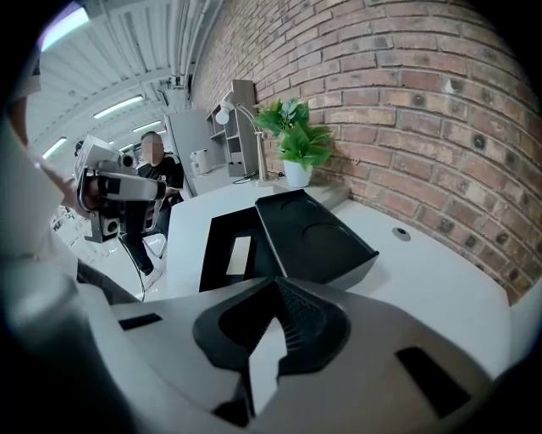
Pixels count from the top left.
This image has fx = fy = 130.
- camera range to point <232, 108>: 37.5 cm.
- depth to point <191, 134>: 132.8 cm.
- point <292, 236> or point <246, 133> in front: Point <292, 236>.
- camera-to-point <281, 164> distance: 69.5 cm.
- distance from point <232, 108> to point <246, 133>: 31.4 cm.
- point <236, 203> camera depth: 48.4 cm.
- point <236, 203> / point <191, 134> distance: 161.5 cm.
